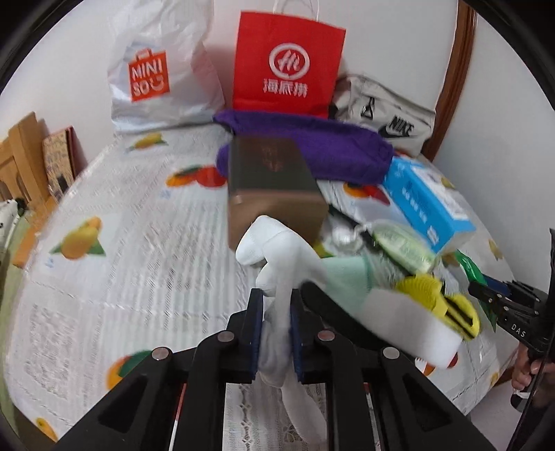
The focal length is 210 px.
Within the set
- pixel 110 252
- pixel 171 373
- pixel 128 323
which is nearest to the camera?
pixel 171 373

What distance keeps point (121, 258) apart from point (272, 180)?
0.158 m

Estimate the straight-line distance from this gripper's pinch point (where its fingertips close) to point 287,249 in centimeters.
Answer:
3.1

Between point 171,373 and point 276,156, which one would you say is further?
point 276,156

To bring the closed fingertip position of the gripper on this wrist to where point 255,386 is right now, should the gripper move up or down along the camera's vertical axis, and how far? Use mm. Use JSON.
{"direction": "down", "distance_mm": 64}

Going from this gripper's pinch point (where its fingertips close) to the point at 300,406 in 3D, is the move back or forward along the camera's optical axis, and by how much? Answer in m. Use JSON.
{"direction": "back", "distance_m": 0.045}

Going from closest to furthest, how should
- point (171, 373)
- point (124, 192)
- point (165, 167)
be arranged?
point (171, 373)
point (124, 192)
point (165, 167)

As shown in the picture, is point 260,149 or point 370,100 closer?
point 260,149

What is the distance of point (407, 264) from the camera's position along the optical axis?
0.194 metres

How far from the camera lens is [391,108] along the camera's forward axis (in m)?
0.406

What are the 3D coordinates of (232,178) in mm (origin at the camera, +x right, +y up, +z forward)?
(-34, 52, 167)

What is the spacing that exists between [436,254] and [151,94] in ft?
1.749

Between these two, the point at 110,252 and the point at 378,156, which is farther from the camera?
the point at 378,156

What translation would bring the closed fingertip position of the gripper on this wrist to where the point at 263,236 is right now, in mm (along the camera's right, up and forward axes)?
(-6, 38, 10)

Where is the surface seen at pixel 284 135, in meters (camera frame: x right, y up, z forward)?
(0.022, 0.206, 0.382)

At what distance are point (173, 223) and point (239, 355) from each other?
17.2cm

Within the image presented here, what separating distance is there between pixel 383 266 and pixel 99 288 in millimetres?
282

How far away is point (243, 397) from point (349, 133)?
0.527 meters

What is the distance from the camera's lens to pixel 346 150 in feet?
1.281

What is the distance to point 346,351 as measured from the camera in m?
0.067

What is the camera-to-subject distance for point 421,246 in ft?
0.626

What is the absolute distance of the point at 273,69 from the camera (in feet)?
1.124

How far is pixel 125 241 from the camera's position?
0.582ft

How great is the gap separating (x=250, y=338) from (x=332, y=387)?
3.8 centimetres

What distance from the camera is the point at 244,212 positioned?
0.158 m

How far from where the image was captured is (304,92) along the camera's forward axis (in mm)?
388

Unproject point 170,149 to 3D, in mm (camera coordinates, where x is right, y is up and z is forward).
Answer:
(-173, 154, 304)
